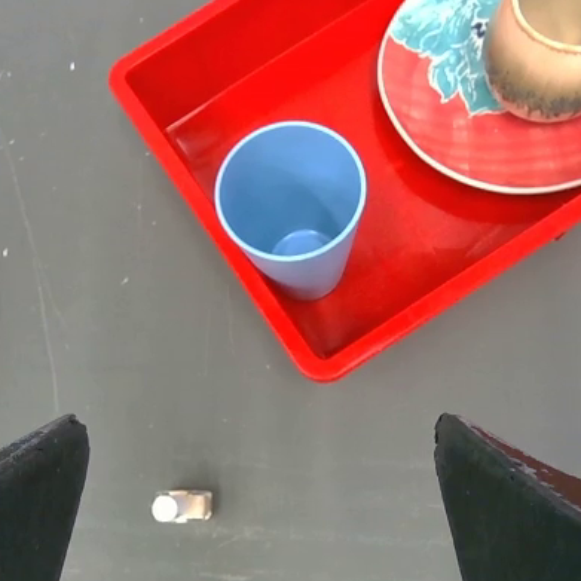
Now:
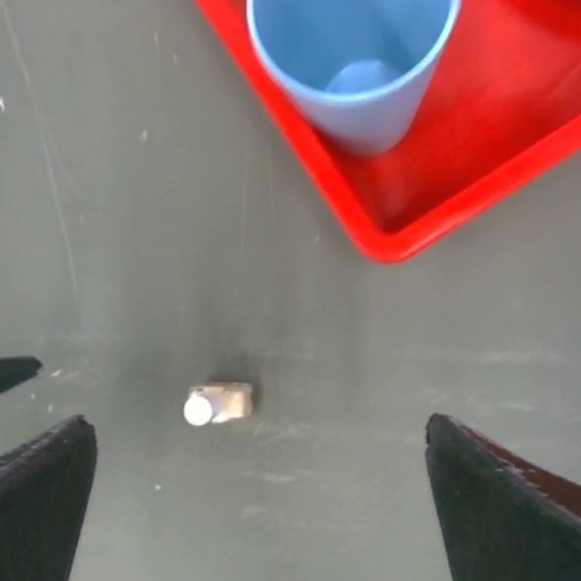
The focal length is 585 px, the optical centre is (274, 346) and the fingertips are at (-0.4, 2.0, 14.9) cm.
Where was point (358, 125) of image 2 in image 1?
[299, 276]
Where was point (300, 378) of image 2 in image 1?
[255, 484]
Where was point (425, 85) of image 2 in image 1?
[347, 248]
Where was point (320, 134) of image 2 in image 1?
[269, 283]
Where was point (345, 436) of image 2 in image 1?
[295, 537]
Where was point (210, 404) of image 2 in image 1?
[175, 503]
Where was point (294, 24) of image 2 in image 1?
[250, 205]
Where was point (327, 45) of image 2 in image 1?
[274, 218]
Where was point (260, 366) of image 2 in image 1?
[219, 474]
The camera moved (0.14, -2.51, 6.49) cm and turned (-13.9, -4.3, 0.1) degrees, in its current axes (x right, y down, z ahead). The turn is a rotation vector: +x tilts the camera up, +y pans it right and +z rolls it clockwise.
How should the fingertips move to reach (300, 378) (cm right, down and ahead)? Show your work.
Match in image 1: (255, 484)
Lens distortion: small
Corrected for the turn = (255, 484) rotated by (13.9, 4.3, -0.1) degrees = (299, 340)
Shift in y = 340 - 378 = -38 px
Pixels from centre = 340 - 346 = -6 px
Depth = (focal length * move down - pixels from centre * move ahead) / shift = (585 * (-2.51) - (-6) * 6.49) / (-38) = (-1468.35 - (-38.94)) / (-38) = -1429.41 / (-38) = 37.6 cm
Right of the camera = (x - centre x) * depth / focal length = (300 - 274) * 37.6 / 585 = 1.7 cm
Down from the camera = (y - centre y) * depth / focal length = (378 - 346) * 37.6 / 585 = 2.1 cm
Offset = (right, down, depth) - fingertips = (1.7, 2.1, 37.6) - (-0.4, 2.0, 14.9) = (2.1, 0.1, 22.7) cm
Would closing now pinch that exact spot? no
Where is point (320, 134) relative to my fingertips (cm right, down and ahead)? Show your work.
Match in image 1: (269, 283)
Lens distortion: small
Corrected for the turn = (269, 283) rotated by (13.9, 4.3, -0.1) degrees = (314, 132)
Shift in x = 314 - 320 = -6 px, too small to triangulate
Estimated depth ≈ 32.1 cm
Right of the camera = (x - centre x) * depth / focal length = (320 - 274) * 32.1 / 585 = 2.5 cm
Down from the camera = (y - centre y) * depth / focal length = (134 - 346) * 32.1 / 585 = -11.6 cm
Offset = (right, down, depth) - fingertips = (2.5, -11.6, 32.1) - (-0.4, 2.0, 14.9) = (2.9, -13.6, 17.2) cm
Would closing now pinch that exact spot? no
